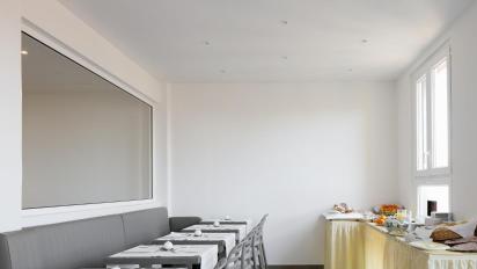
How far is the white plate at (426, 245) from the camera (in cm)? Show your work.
Opposite edges: (408, 244), (449, 247)
Real size ~ 29.1 cm
Apparent size = sqrt((449 - 408)**2 + (247 - 244)**2) = 41 px
Focal length ~ 470 px
Depth = focal length * real size / apparent size = 470 * 29.1 / 41 = 333.6 cm
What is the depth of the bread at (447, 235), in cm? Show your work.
Opposite edges: (430, 237), (461, 236)
Real size ~ 24.6 cm
Apparent size = sqrt((461 - 430)**2 + (237 - 236)**2) = 31 px
Depth = focal length * real size / apparent size = 470 * 24.6 / 31 = 373.0 cm
